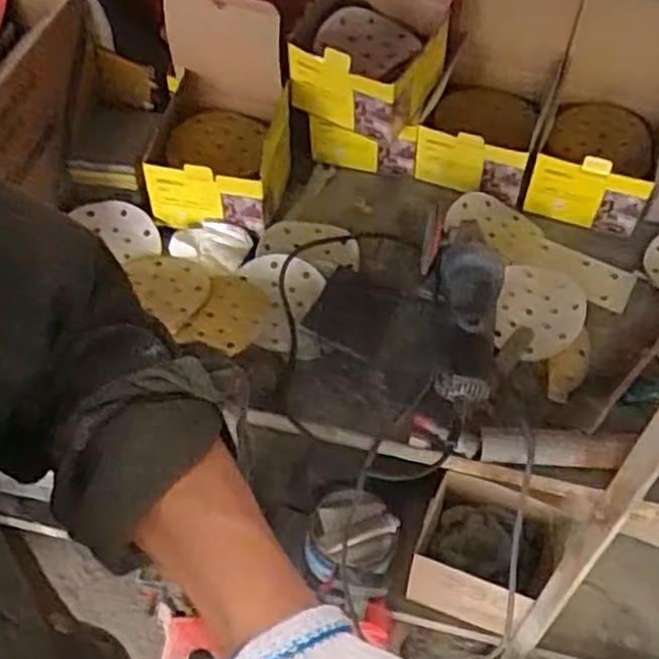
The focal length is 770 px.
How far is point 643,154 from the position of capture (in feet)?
3.456

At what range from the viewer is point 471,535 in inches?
49.24

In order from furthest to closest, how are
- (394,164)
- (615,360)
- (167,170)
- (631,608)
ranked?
(631,608) > (394,164) > (167,170) > (615,360)

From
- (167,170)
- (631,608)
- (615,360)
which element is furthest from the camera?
(631,608)

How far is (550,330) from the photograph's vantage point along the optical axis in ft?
3.208

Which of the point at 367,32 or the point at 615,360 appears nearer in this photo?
the point at 615,360

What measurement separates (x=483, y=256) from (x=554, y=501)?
48.6 centimetres

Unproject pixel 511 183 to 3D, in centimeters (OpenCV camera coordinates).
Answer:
(25.5, -20.3, 107.8)

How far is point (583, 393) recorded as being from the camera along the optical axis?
91.1 cm

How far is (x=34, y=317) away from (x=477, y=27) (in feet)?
3.033

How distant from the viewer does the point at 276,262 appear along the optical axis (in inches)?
40.11

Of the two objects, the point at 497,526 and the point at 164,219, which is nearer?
the point at 164,219

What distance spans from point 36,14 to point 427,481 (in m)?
0.899

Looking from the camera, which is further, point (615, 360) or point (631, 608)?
point (631, 608)

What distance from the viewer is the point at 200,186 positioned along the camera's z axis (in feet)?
3.331

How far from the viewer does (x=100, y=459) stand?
1.144 feet

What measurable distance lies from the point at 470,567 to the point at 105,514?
959 millimetres

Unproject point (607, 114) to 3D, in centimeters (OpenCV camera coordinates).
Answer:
(38.9, -30.1, 108.1)

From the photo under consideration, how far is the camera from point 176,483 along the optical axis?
0.339 meters

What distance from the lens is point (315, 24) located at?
1.071 meters

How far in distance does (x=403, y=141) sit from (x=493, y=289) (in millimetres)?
300

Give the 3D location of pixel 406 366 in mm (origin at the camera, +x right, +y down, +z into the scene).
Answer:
(93, 45, 928)

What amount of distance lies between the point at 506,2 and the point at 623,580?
0.936 meters
